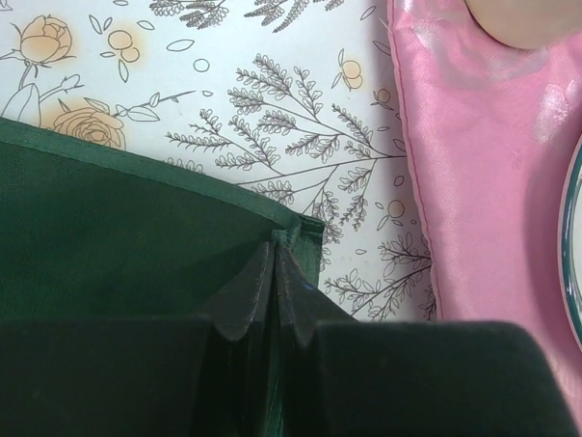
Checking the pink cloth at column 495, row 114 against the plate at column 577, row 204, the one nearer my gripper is the pink cloth.
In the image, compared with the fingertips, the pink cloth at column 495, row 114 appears higher.
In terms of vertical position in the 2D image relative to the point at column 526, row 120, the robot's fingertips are further down.
